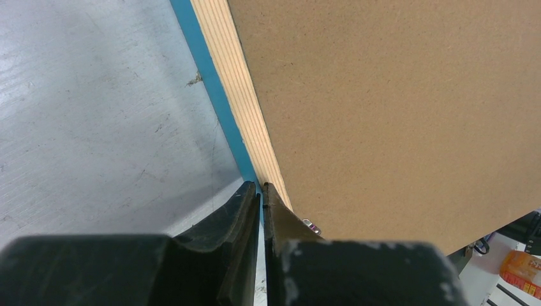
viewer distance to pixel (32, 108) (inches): 3.9
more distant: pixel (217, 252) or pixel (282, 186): pixel (282, 186)
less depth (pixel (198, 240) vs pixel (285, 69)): pixel (198, 240)
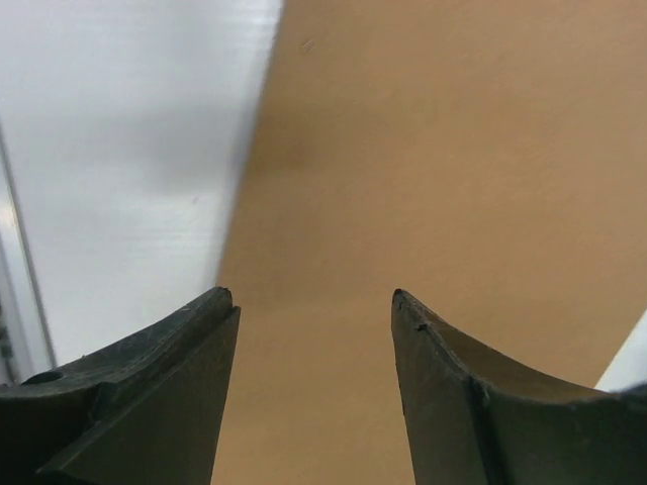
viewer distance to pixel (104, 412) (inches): 2.5
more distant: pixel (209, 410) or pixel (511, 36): pixel (511, 36)
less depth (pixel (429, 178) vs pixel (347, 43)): pixel (347, 43)
